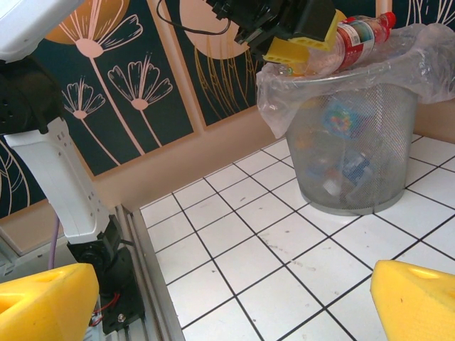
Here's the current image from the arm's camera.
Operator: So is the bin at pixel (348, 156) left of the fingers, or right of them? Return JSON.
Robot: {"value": "right"}
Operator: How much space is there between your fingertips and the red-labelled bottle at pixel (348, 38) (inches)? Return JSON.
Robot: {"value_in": 16.3}
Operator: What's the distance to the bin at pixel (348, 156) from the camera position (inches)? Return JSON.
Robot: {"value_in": 18.1}
